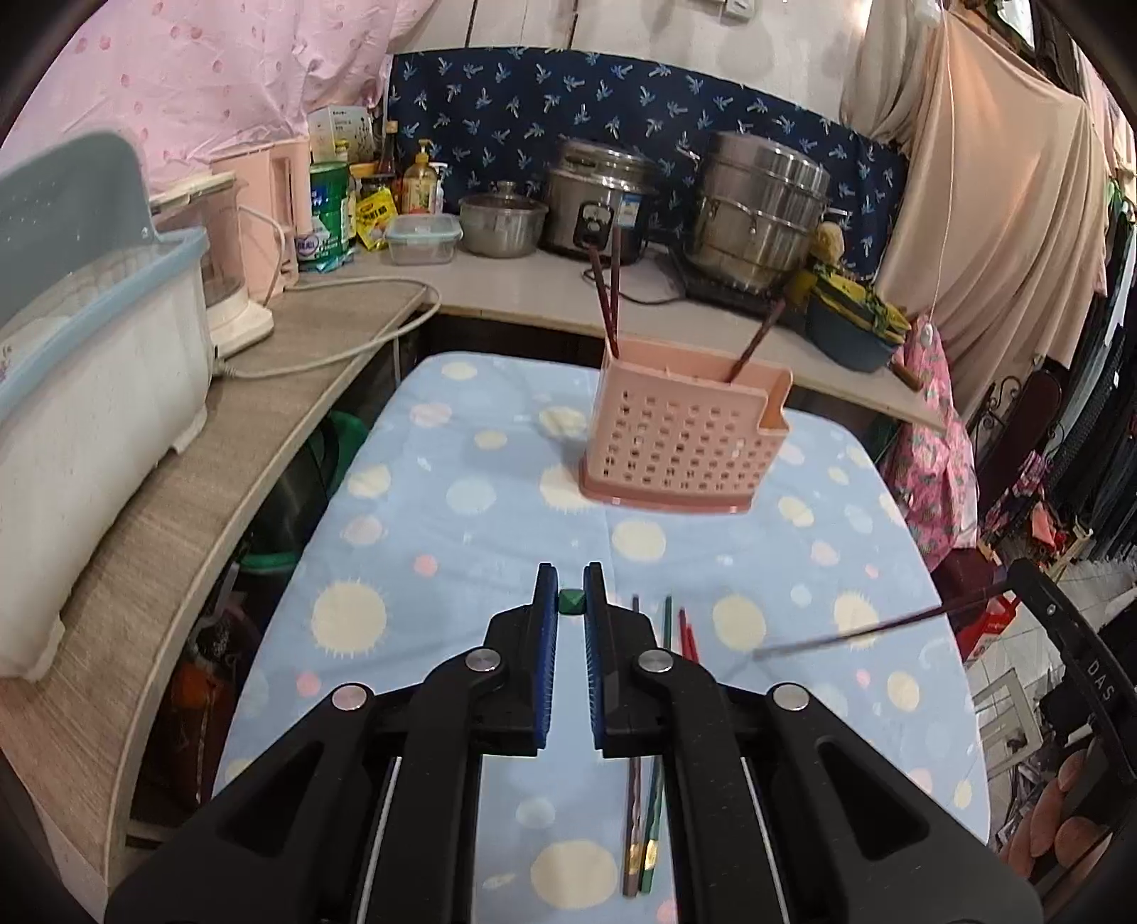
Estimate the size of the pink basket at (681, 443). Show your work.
Physical span ≈ 15.9 cm
Edges: (672, 511), (702, 349)
Span in pixels = √((702 - 672)² + (511 - 349)²) = 165 px
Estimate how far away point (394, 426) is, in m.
0.451
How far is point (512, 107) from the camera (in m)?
0.843
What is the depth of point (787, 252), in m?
0.719
